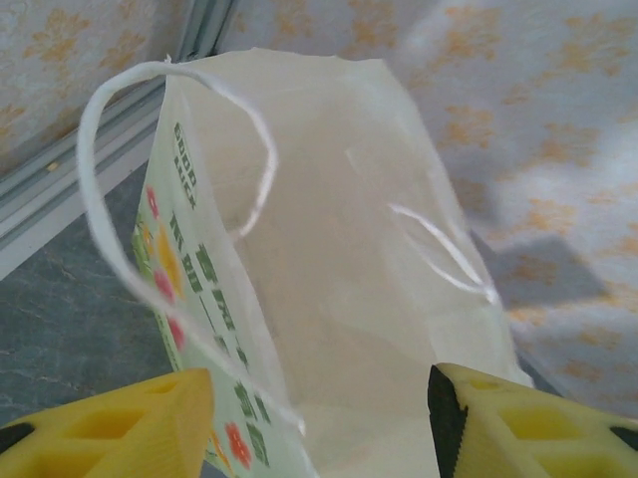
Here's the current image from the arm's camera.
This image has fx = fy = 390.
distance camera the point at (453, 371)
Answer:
0.084 meters
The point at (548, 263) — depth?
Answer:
0.485 meters
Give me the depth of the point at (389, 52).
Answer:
0.398 meters
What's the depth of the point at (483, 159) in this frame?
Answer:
0.429 meters
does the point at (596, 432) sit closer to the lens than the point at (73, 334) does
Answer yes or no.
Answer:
yes
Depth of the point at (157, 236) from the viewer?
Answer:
0.252 meters
